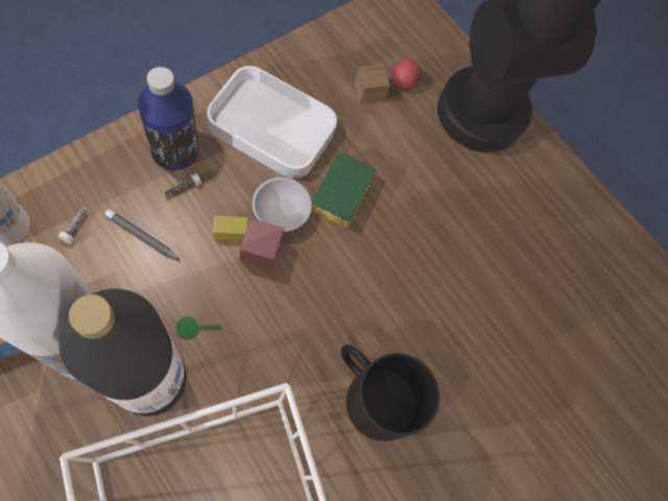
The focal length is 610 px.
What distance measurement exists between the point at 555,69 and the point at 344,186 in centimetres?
29.5

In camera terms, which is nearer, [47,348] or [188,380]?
[47,348]

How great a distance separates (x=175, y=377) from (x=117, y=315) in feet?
0.623

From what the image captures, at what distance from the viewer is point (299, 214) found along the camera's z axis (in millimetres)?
823

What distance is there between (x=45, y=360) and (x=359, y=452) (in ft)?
1.225

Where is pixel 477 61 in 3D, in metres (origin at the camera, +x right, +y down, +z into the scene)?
(0.184, -0.244, 0.795)

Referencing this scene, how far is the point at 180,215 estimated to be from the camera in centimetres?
80.5

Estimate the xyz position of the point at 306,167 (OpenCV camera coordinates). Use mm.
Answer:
(-39, -114, 830)

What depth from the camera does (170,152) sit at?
783mm

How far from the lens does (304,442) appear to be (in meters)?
0.591

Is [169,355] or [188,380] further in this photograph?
[188,380]

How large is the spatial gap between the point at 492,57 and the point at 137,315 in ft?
1.748

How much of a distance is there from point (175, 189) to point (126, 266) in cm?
12.3

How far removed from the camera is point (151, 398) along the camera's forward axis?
1.967 ft

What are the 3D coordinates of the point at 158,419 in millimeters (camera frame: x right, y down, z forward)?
(-210, 201, 710)

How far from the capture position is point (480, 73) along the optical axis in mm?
793

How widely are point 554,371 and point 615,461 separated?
12.5 centimetres

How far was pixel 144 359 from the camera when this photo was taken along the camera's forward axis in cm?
49.6

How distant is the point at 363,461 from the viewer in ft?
2.386

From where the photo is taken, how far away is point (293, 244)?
2.668 feet
